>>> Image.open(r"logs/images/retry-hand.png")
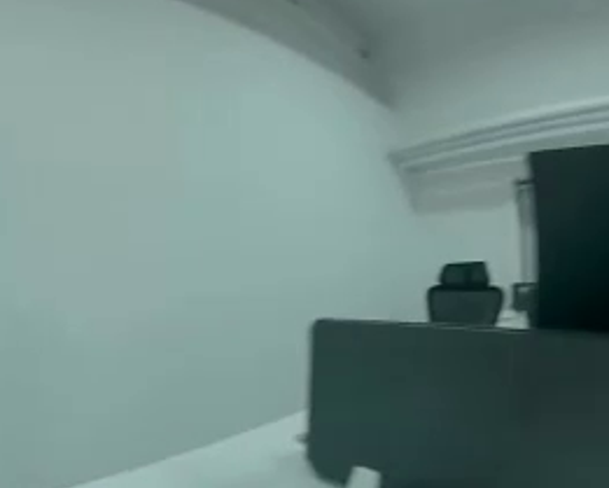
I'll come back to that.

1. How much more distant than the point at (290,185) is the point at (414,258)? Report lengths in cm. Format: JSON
{"answer_cm": 130.0}
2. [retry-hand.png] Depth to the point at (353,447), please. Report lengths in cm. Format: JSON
{"answer_cm": 47.3}
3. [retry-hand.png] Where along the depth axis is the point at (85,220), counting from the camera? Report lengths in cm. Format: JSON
{"answer_cm": 105.5}
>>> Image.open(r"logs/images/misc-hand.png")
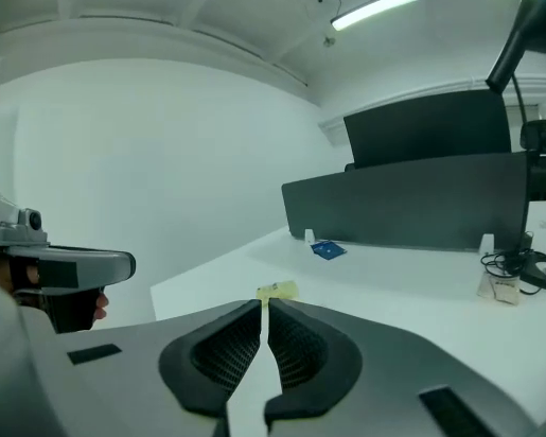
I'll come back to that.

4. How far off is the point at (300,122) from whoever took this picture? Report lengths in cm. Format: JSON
{"answer_cm": 236.3}
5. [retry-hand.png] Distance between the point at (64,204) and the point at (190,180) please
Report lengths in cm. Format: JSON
{"answer_cm": 56.6}
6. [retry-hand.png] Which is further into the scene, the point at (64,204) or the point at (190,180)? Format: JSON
{"answer": "point at (190,180)"}
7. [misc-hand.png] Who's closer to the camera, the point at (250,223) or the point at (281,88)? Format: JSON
{"answer": "point at (250,223)"}
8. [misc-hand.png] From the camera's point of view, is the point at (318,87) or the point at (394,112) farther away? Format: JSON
{"answer": "point at (318,87)"}
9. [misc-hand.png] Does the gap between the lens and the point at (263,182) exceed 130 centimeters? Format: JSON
{"answer": true}
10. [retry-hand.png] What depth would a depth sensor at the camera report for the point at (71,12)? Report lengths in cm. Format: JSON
{"answer_cm": 118.0}
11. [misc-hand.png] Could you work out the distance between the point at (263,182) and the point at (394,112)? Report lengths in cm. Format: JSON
{"answer_cm": 142.2}
